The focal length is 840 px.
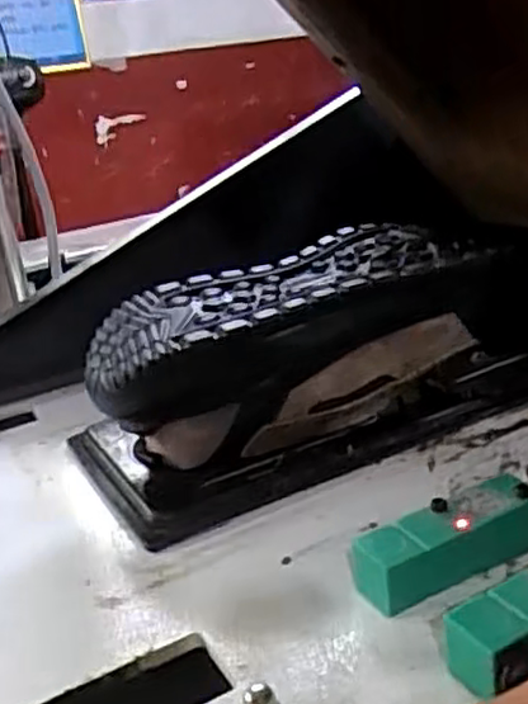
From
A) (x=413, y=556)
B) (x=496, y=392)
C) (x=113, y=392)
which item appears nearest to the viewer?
(x=413, y=556)

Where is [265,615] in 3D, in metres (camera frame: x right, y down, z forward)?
(0.001, 0.110, 0.350)

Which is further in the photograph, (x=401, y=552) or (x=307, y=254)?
(x=307, y=254)

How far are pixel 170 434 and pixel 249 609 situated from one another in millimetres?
121

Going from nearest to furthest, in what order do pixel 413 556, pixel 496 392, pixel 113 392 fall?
pixel 413 556, pixel 113 392, pixel 496 392

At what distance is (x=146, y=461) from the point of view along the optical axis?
0.46m

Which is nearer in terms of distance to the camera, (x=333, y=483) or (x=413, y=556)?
(x=413, y=556)

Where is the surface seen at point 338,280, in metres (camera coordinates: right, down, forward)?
(0.042, -0.040, 0.466)

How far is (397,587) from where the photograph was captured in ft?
1.08

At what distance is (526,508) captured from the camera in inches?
13.93

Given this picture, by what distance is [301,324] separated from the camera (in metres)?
0.44

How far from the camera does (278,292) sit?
0.47 meters

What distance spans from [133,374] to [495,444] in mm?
199

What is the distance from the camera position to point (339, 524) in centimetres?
40.3

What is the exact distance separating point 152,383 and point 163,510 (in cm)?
6.2

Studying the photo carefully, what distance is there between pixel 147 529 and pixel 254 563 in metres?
0.06

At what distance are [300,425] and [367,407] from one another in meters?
0.05

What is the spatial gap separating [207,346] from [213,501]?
0.252 feet

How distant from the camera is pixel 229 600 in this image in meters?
0.36

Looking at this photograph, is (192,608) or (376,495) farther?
(376,495)

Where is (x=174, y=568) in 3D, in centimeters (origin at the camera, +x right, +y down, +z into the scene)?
(-4.1, 9.9, 38.5)

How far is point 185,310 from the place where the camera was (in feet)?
1.48

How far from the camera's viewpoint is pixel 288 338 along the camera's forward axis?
43.4cm
